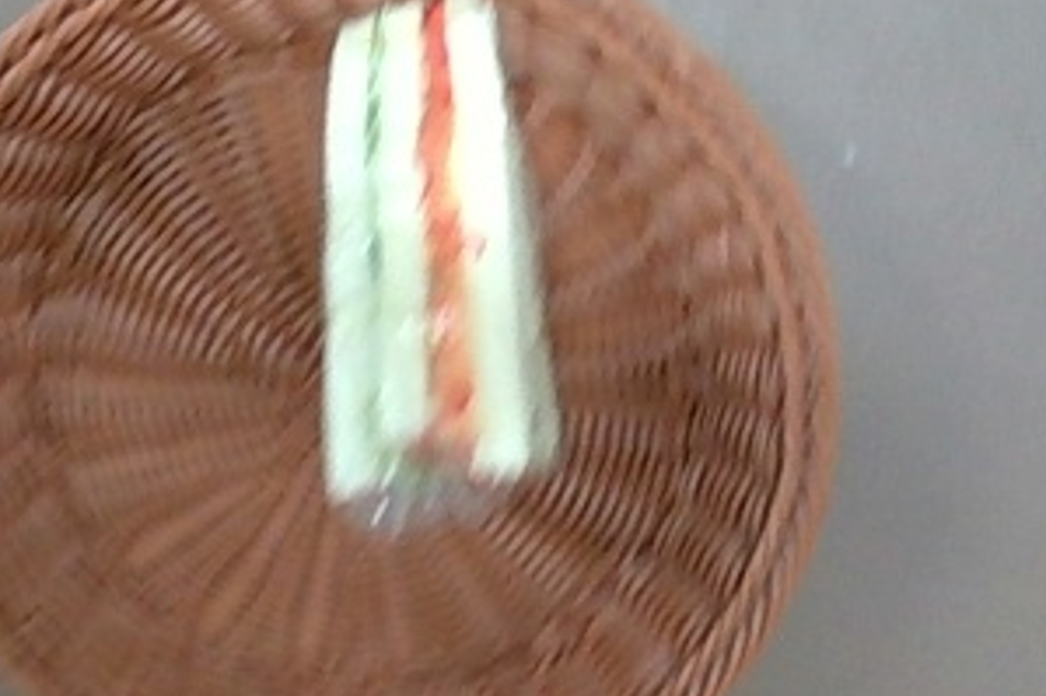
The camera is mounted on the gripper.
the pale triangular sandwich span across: 0.055 m
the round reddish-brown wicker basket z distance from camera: 0.458 m
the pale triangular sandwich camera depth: 0.343 m
